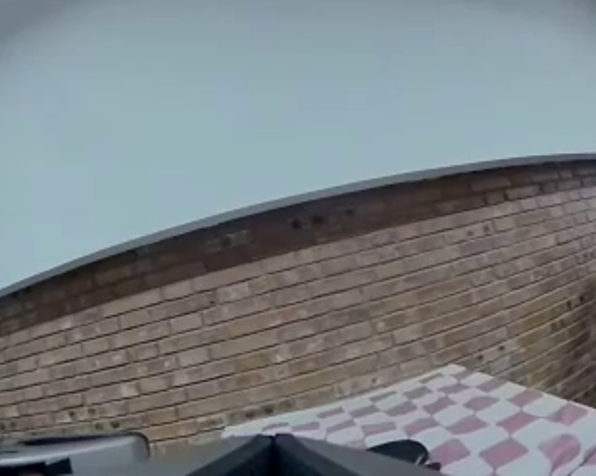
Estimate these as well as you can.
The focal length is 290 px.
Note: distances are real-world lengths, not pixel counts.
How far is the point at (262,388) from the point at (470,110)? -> 125.6 cm
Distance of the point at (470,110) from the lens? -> 100.9 cm
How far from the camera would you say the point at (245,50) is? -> 99.2 cm
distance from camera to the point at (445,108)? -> 99.8 cm
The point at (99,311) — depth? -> 88.0 cm
